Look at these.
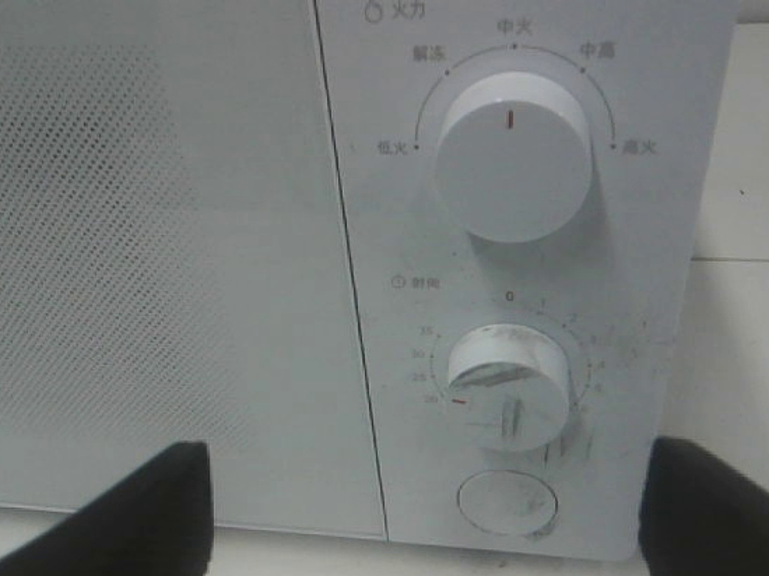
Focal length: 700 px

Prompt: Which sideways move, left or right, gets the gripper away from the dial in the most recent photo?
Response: left

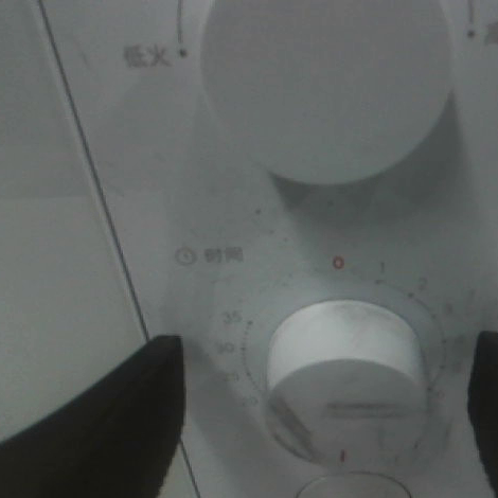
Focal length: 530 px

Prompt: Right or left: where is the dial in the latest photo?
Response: right

